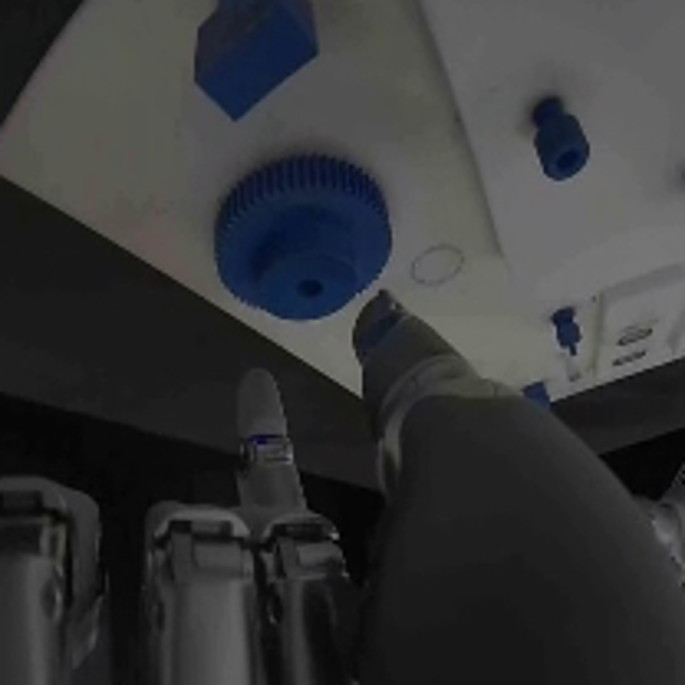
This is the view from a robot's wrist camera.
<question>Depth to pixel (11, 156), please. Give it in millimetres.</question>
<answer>about 105 mm</answer>
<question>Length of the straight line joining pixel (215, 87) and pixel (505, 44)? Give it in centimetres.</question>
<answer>about 6.4 cm</answer>
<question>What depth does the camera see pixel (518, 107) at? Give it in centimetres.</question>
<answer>about 10.8 cm</answer>
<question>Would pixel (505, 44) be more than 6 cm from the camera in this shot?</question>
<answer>yes</answer>
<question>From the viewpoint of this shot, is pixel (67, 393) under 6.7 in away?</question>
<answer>no</answer>
